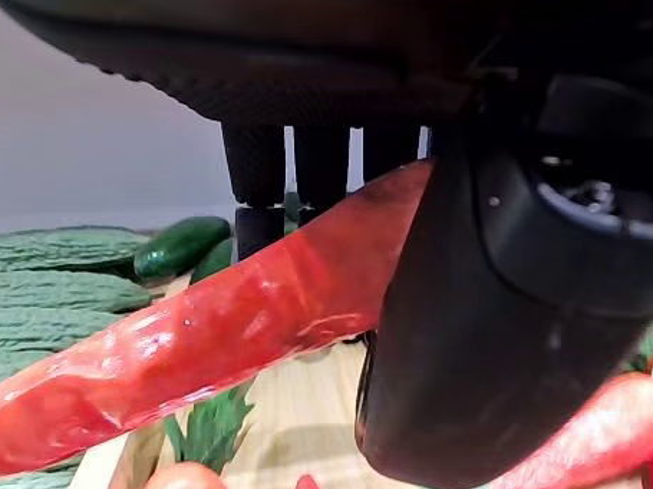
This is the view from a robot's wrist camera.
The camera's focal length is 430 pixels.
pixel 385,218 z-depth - 10.1 cm.
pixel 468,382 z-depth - 6.5 cm.
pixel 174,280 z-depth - 38.5 cm.
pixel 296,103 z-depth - 7.1 cm.
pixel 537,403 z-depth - 6.5 cm.
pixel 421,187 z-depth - 10.2 cm.
